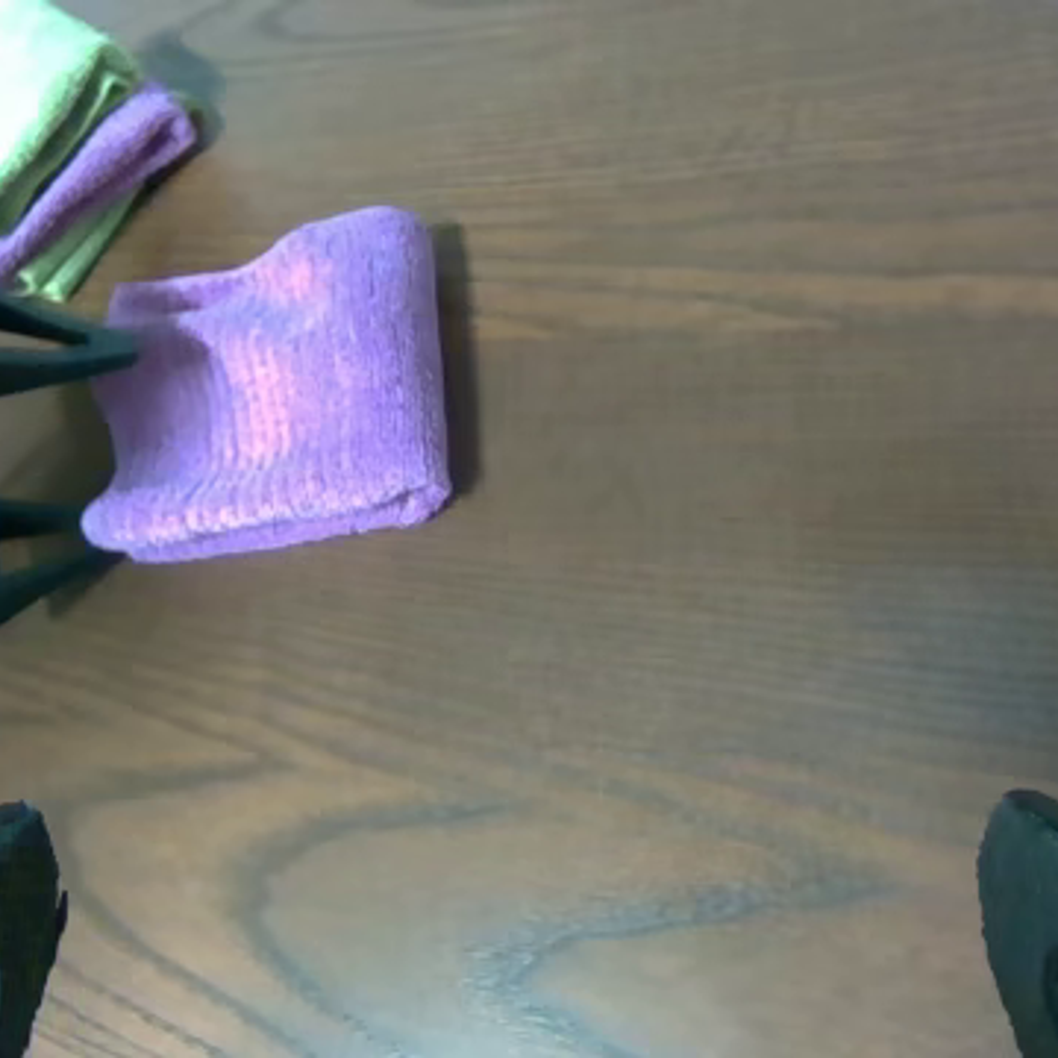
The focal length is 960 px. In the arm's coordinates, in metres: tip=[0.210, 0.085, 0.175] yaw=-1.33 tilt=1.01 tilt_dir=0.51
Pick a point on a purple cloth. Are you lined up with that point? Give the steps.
Purple cloth: pixel (277, 401)
Going straight down, the gripper lands at: (777, 998)
Gap right in the picture ≈ -0.154 m
Gap up in the picture ≈ 0.204 m
Picture right, in the arm's axes = (cos(yaw), sin(yaw)) = (cos(-1.33), sin(-1.33)) = (0.238, -0.971)
Picture up, in the arm's axes = (-sin(yaw), cos(yaw)) = (0.971, 0.238)
Move = gap right × picture right + gap up × picture up = -0.154 × (0.238, -0.971) + 0.204 × (0.971, 0.238) = (0.161, 0.198) m
Goal = tip + move = (0.210, 0.085) + (0.161, 0.198) = (0.371, 0.283) m
Length of the move = √(0.161² + 0.198²) = 0.255 m
Lined up (within 0.02 m)? 0.255 ≥ 0.02, so no
